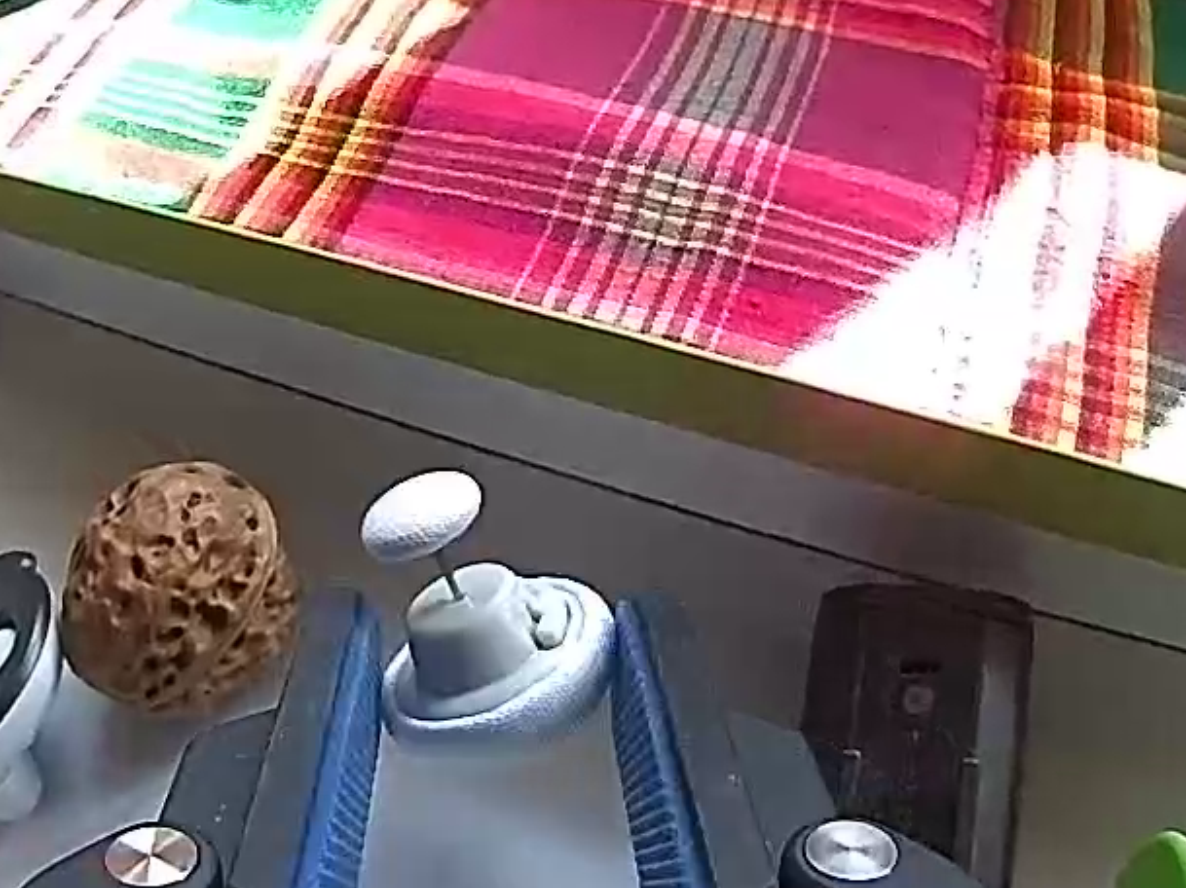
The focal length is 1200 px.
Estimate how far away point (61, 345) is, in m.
0.188
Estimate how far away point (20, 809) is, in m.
0.142
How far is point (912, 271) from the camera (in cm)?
17.6
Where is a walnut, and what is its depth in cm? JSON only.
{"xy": [182, 587], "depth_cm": 13.3}
